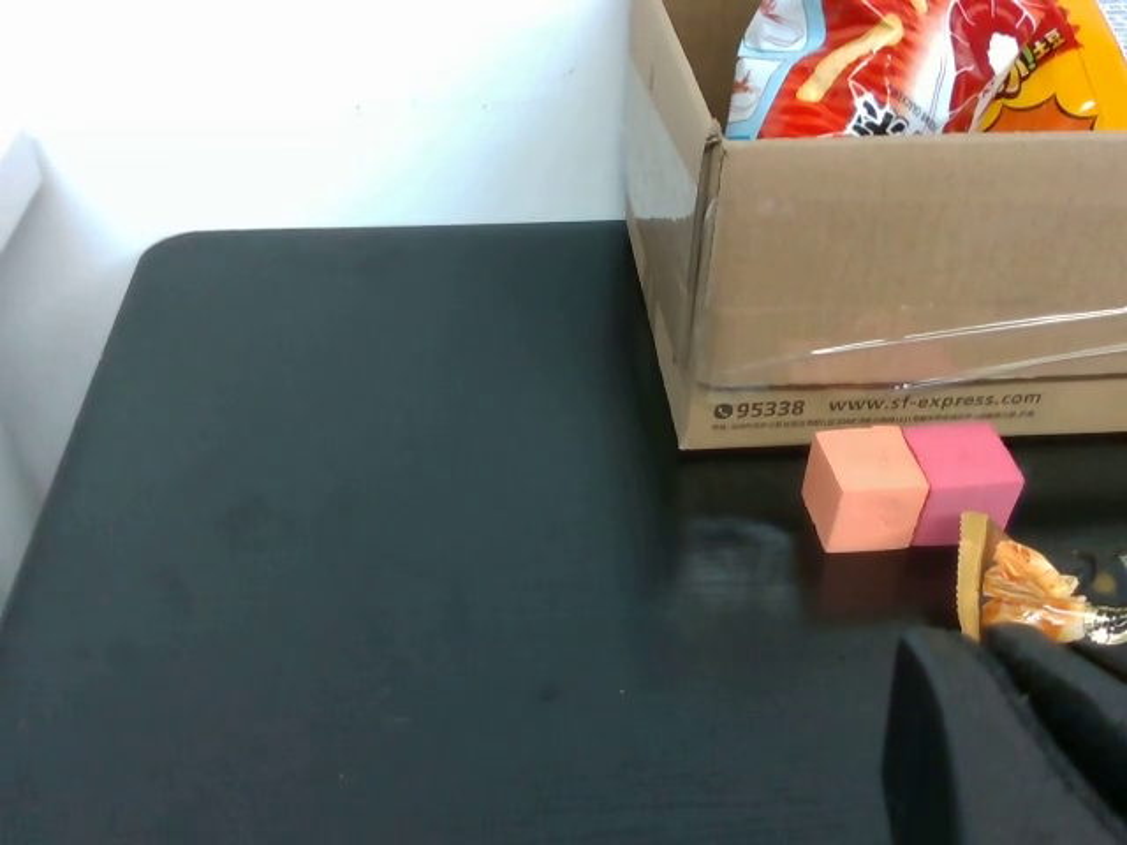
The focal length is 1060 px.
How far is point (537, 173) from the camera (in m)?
0.62
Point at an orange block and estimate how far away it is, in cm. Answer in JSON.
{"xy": [867, 484], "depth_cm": 41.8}
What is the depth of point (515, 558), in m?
0.43
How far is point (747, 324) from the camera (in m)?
0.43
